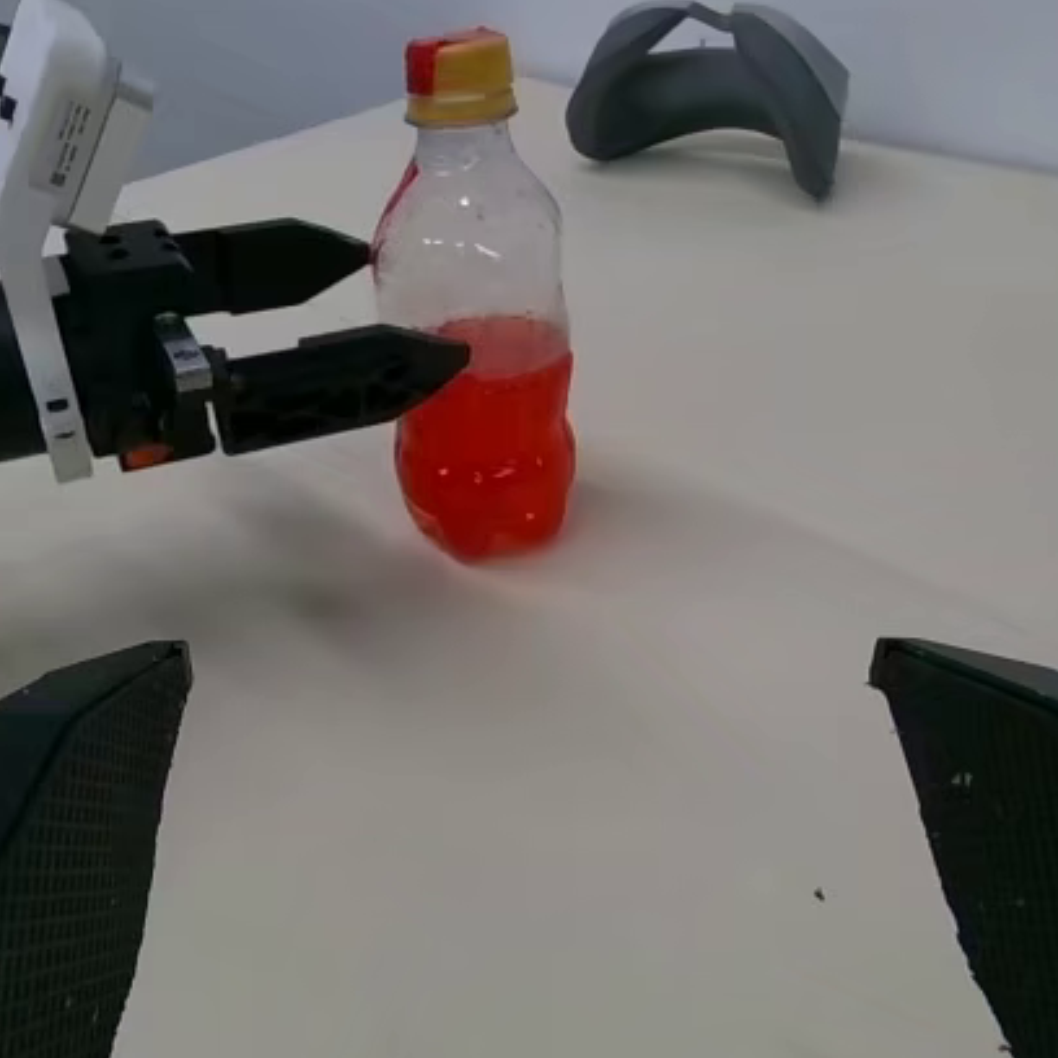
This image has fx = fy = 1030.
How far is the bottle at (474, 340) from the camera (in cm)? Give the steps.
Real size ~ 15.4 cm
Opposite edges: (448, 37), (494, 556)
Apparent size = sqrt((494 - 448)**2 + (556 - 37)**2) = 521 px
Depth = focal length * real size / apparent size = 1030 * 15.4 / 521 = 30.4 cm
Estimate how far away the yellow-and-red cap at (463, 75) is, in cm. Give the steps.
Real size ~ 2.8 cm
Opposite edges: (409, 78), (512, 73)
Apparent size = sqrt((512 - 409)**2 + (78 - 73)**2) = 103 px
Depth = focal length * real size / apparent size = 1030 * 2.8 / 103 = 28.0 cm
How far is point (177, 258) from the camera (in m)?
0.274
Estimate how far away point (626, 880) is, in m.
0.246
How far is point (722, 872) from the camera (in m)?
0.245
